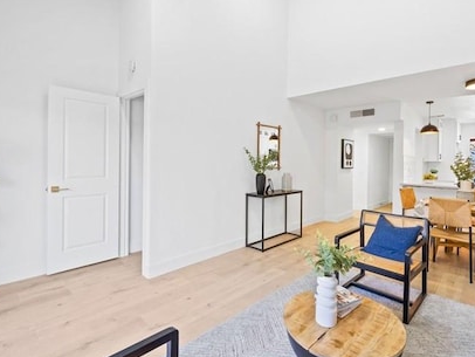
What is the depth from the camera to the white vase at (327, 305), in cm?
164.8
